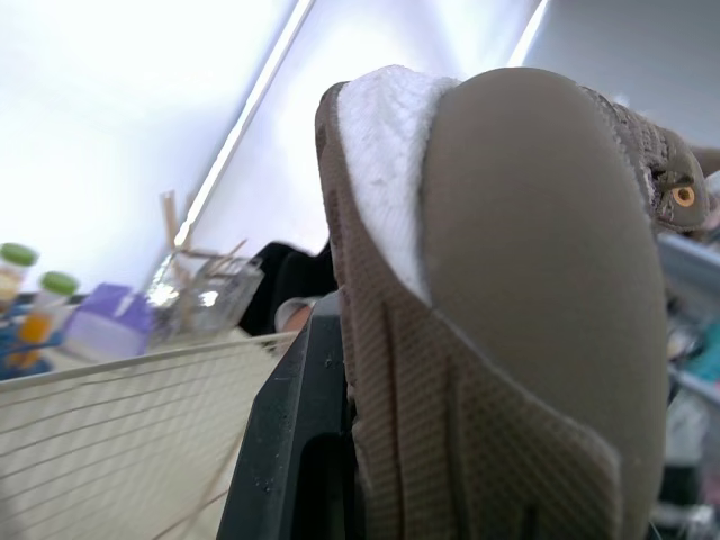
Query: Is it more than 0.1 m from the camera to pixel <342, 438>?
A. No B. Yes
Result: A
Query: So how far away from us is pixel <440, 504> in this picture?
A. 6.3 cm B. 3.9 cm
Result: A
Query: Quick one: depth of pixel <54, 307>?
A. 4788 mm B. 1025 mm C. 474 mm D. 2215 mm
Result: C
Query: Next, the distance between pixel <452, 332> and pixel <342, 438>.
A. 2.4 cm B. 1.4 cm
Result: A
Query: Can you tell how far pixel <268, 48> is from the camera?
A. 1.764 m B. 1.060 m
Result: B
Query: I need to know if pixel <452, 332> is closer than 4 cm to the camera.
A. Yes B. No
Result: B
